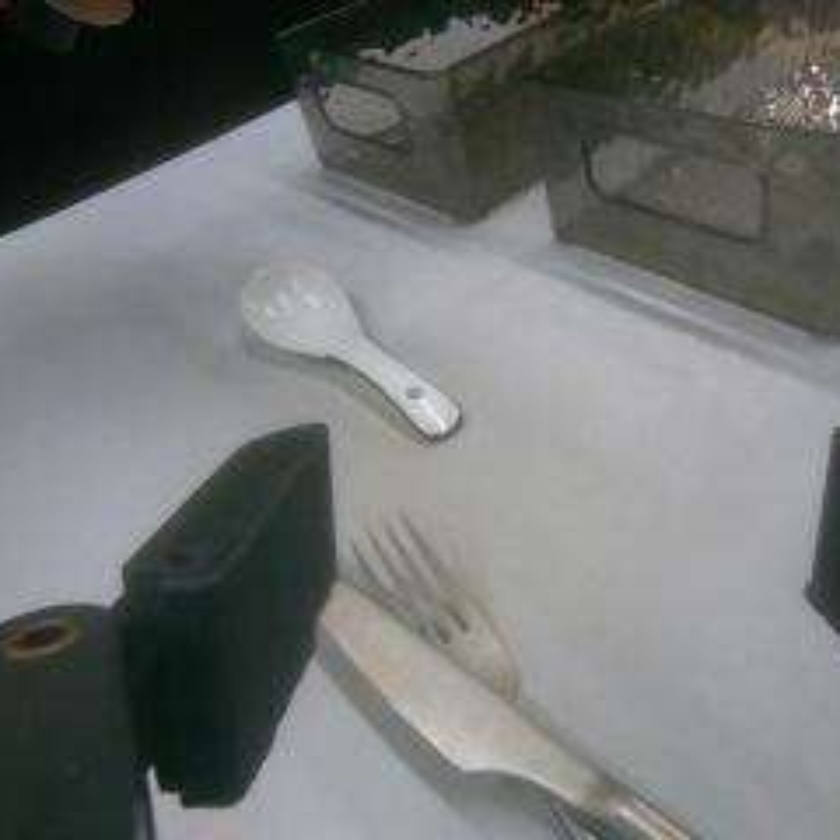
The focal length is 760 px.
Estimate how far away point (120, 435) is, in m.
0.313
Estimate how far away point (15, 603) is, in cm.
25.6
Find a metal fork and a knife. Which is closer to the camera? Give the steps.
Metal fork: at (428, 600), depth ≈ 22.5 cm
Knife: at (463, 719), depth ≈ 18.3 cm
Compare the depths: 18.3 < 22.5
Closer: knife
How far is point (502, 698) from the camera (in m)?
0.189
